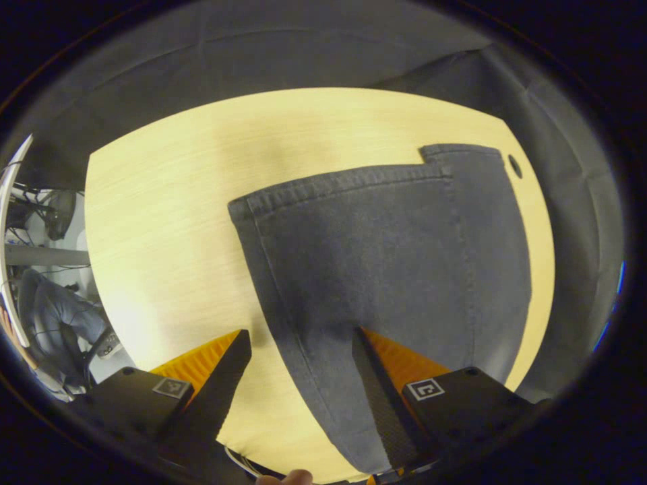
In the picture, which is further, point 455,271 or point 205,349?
point 455,271

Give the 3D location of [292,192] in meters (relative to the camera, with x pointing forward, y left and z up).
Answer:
(0.148, 0.022, 0.041)

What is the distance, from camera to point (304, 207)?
0.494ft

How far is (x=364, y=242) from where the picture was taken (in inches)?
6.25

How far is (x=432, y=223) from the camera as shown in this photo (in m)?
0.175

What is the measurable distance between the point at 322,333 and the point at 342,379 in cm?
5.7

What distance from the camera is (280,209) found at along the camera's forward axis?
0.483 feet

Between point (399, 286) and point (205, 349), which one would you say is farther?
point (399, 286)

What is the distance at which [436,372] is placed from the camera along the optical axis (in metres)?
0.076

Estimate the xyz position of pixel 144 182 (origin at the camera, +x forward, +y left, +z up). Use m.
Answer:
(0.122, 0.140, 0.056)

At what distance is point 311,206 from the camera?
15.2 cm

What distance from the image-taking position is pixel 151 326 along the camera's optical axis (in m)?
0.120

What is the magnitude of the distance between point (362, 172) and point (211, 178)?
116 millimetres

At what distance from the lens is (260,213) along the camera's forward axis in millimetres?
144

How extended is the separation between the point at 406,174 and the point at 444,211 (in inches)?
2.11

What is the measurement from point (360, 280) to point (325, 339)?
0.057 meters

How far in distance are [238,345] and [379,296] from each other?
110 millimetres

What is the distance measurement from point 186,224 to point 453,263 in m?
0.231

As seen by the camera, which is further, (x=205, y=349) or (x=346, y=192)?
(x=346, y=192)

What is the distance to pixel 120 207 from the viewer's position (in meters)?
0.115

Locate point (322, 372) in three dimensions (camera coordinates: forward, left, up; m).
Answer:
(0.145, -0.002, -0.119)
